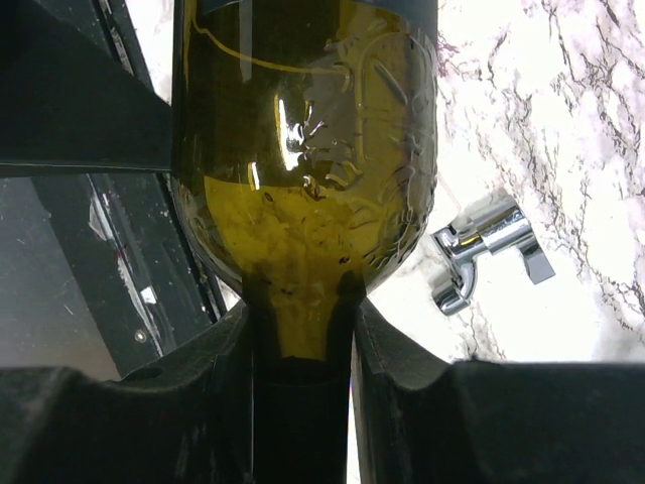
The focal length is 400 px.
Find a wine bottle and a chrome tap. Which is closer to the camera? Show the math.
Wine bottle: at (303, 100), depth ≈ 7.9 cm
Chrome tap: at (498, 227), depth ≈ 24.5 cm
Comparison: 7.9 < 24.5
Answer: wine bottle
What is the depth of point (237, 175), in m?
0.08
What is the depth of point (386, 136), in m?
0.09
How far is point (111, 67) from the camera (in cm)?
13.4
